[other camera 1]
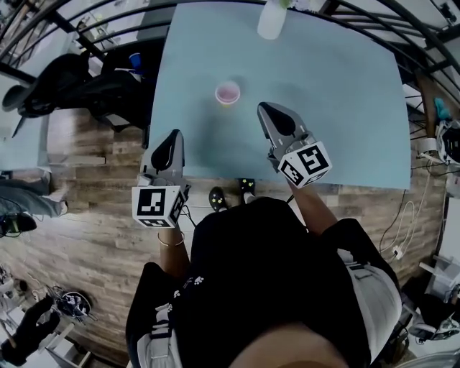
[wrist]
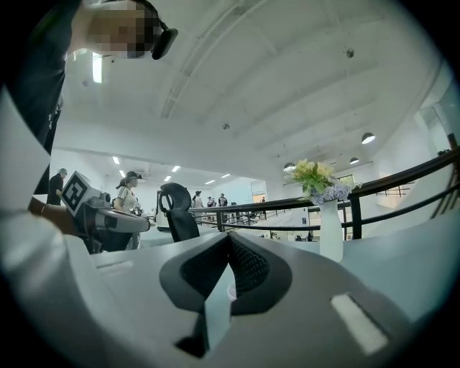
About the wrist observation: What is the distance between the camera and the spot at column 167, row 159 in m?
2.51
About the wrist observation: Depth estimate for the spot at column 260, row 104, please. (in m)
2.64
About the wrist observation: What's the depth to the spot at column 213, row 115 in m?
2.89
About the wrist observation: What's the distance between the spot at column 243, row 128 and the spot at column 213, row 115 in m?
1.18
